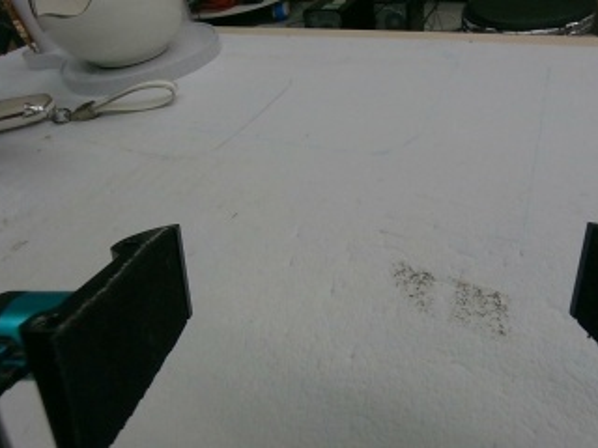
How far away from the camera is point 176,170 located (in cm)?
28.0

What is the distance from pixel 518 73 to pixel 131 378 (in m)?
0.335

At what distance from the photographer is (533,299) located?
0.518 feet

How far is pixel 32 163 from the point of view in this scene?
0.325 m

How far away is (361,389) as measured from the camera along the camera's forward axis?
146mm

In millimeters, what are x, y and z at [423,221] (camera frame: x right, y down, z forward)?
(64, -1, 202)

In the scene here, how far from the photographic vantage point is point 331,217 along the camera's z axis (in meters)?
0.217

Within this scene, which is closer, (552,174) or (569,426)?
(569,426)

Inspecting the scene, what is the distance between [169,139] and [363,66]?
0.178 m

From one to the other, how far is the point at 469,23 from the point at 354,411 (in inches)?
43.87

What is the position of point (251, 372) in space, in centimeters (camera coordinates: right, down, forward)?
(-1.8, 5.8, 16.0)

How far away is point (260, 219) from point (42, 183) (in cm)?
17.4

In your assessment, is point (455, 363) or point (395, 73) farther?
point (395, 73)

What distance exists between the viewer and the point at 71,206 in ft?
0.885

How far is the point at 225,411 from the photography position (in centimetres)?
15.1

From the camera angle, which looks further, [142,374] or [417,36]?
[417,36]

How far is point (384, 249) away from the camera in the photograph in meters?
0.194
